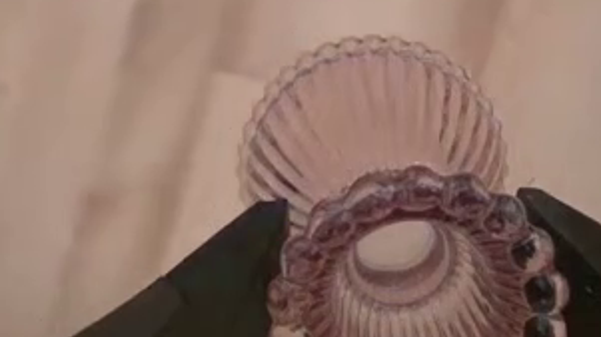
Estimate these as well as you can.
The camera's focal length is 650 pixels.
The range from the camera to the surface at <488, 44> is 334 millimetres.
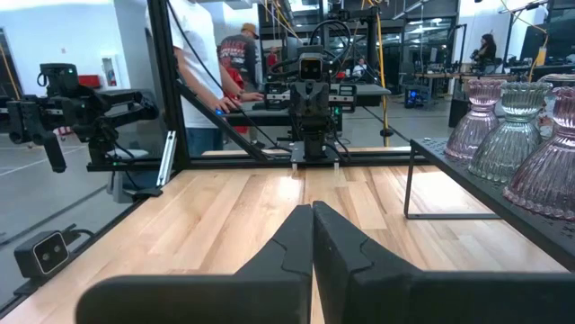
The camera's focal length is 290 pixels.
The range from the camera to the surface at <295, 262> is 63 millimetres.
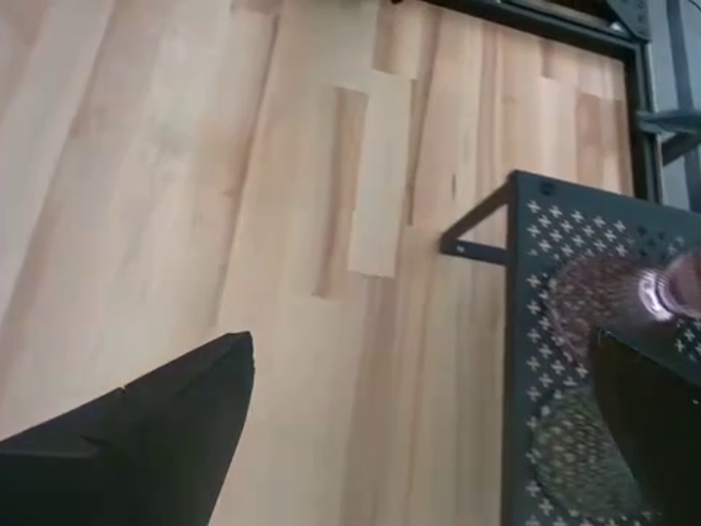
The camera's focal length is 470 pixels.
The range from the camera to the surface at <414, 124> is 452 millimetres.
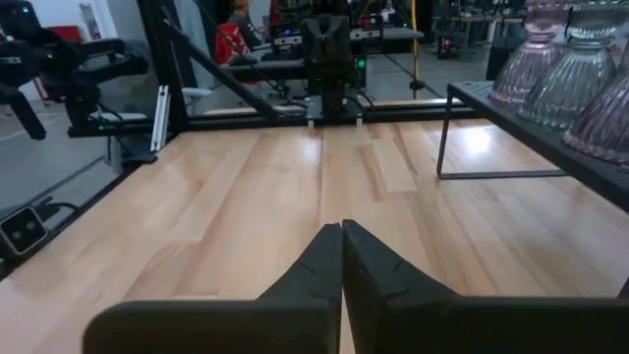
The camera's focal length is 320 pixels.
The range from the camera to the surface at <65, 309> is 294 millimetres.
